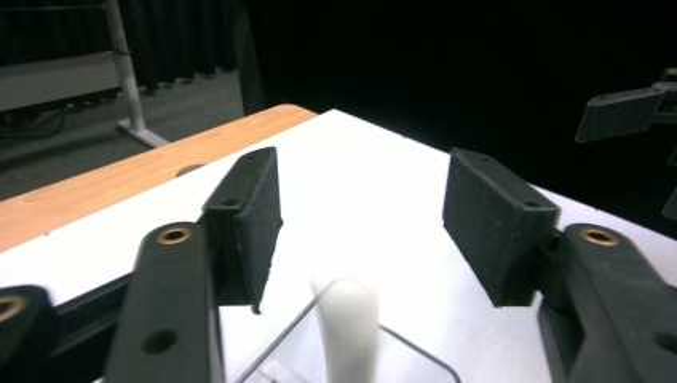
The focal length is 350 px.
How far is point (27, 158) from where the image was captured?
143.1 centimetres

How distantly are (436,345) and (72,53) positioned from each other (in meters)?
2.128

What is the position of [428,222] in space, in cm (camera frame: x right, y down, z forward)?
(9.1, 3.1, 34.9)

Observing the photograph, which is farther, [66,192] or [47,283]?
[66,192]

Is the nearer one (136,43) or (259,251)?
(259,251)

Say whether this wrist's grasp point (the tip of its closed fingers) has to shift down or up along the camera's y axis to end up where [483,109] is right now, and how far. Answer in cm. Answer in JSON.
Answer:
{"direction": "up", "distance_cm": 16.2}

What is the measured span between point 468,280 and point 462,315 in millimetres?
38

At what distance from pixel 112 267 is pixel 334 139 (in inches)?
11.78

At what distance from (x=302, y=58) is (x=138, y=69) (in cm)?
143.1

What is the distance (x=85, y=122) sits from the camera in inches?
68.55

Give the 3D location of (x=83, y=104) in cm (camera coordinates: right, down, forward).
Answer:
(-136.6, -46.9, 184.2)

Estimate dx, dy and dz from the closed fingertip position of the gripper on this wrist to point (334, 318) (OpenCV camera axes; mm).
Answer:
(-6, 58, 37)

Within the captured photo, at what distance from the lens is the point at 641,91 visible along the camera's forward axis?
0.188 metres

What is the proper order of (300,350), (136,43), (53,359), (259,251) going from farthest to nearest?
1. (136,43)
2. (300,350)
3. (259,251)
4. (53,359)

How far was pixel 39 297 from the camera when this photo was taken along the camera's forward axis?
6.3 cm

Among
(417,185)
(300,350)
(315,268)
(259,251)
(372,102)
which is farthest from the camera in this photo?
(372,102)

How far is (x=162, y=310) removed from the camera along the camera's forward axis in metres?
0.056

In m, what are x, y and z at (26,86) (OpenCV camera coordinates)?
(-1.164, -0.391, 1.283)

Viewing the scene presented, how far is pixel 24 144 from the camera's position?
4.967ft

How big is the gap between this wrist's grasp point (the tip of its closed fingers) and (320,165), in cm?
30.9

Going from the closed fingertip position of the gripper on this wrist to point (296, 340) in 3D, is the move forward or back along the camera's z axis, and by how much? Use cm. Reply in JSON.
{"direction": "forward", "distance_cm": 12.2}

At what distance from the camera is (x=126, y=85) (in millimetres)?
1505

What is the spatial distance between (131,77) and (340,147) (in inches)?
57.73

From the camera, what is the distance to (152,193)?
33.3 centimetres

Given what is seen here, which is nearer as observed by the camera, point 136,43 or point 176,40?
point 136,43

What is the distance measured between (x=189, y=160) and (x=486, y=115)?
565 mm

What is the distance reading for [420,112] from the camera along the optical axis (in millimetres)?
817
